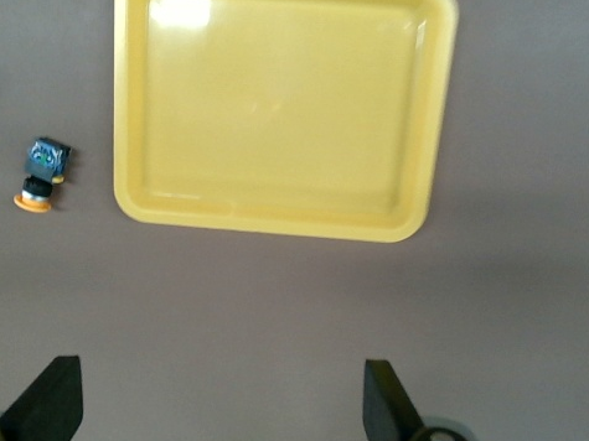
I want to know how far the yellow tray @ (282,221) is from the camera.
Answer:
The camera is 20.2 in from the yellow tray @ (282,221).
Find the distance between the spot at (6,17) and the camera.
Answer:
The depth is 18.4 in.
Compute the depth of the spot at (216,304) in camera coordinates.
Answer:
Approximately 22.3 in.
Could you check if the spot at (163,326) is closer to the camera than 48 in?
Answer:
Yes
